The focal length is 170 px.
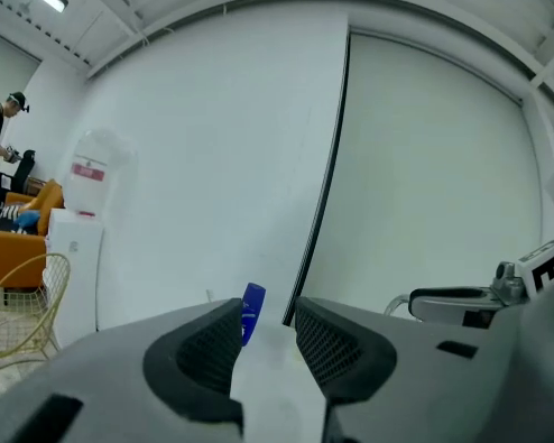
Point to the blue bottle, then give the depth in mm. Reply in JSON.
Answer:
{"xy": [251, 311], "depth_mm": 398}

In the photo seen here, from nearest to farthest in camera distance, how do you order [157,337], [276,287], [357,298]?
[157,337]
[276,287]
[357,298]

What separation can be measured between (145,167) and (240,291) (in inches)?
29.28

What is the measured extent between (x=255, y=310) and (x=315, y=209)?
32.9 cm

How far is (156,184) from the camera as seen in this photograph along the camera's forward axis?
25.36 inches

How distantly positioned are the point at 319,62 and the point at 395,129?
1.489 feet

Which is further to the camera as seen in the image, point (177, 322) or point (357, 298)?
point (357, 298)

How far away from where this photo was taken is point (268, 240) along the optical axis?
1.705 ft

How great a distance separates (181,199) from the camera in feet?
1.982

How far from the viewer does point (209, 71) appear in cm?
68.7

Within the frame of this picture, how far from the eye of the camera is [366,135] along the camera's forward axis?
2.122ft

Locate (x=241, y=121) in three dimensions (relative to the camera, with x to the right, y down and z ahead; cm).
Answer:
(-13.6, -39.3, 59.3)

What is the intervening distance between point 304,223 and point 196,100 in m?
0.783

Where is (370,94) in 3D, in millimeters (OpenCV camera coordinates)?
(475, -623, 662)

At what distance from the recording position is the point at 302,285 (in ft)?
2.035

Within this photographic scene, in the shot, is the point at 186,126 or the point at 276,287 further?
the point at 186,126

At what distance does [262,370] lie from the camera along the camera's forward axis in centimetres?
33.9

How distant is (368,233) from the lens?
0.606 meters
